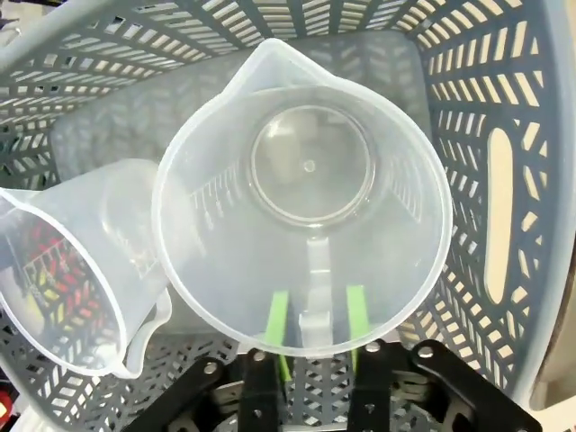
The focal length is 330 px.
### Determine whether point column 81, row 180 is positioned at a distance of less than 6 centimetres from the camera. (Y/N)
N.

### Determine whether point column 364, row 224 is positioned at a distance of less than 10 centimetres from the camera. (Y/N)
N.

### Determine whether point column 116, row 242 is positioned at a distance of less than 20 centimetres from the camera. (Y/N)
Y.

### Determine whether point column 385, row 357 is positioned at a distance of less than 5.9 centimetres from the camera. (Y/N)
N.

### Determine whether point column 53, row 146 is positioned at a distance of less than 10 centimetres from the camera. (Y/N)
N.

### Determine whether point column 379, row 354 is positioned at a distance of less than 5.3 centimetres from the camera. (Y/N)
N.

